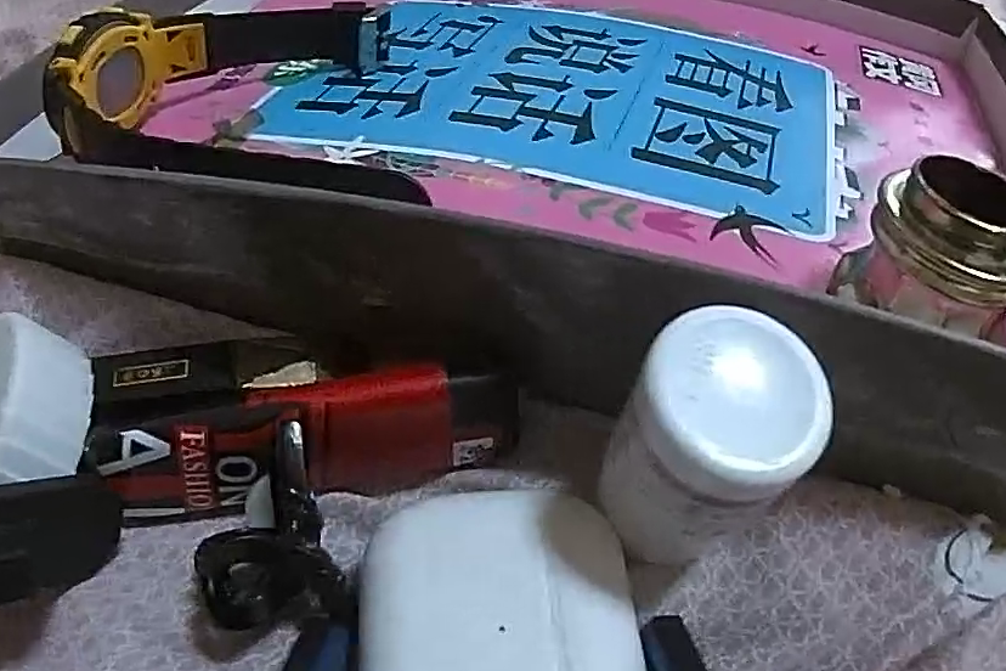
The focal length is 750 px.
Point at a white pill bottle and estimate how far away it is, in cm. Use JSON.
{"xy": [730, 409], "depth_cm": 9.2}
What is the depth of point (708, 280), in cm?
10.5
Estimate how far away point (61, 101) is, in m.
0.160
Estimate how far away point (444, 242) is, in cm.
11.7
